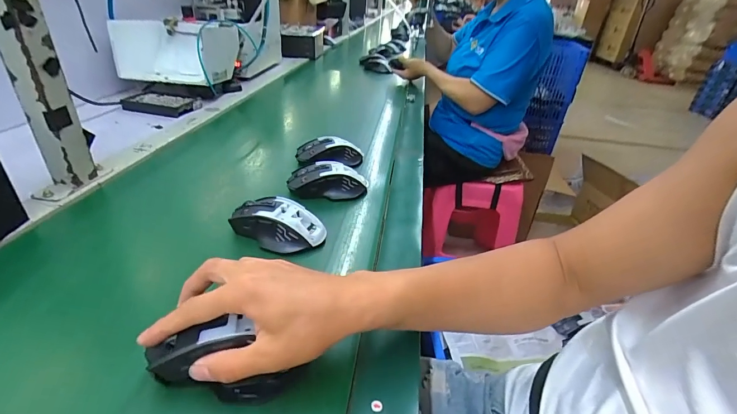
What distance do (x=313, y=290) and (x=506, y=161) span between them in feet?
3.56

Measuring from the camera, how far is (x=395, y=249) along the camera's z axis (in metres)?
0.44

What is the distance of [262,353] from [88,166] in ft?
1.44

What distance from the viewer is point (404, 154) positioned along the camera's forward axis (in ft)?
2.24

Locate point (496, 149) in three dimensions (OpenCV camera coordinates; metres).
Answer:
(0.401, -0.181, 1.153)

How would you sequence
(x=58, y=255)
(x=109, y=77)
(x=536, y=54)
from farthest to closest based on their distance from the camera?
(x=536, y=54) > (x=109, y=77) > (x=58, y=255)

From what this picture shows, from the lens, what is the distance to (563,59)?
77.67 inches

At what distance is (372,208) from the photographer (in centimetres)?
51.5

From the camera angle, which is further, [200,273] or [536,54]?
[536,54]

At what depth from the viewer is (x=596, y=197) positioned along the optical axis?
1.96 meters

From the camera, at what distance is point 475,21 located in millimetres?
1123

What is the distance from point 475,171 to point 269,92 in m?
0.69

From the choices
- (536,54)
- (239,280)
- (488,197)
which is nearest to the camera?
(239,280)

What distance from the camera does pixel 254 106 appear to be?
3.566ft

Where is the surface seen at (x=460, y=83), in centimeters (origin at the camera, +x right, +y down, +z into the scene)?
(26.0, -34.8, 103.5)

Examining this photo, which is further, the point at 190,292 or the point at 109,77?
the point at 109,77

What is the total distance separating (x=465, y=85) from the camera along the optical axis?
40.69 inches

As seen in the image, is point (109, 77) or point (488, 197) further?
point (488, 197)

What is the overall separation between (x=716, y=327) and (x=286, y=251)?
0.36 metres

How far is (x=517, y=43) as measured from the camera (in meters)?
0.94

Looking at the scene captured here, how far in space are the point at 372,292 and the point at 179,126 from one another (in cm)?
65.1

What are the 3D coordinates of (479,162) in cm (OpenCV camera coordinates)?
(35.6, -14.2, 117.7)

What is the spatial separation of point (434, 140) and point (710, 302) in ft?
3.21
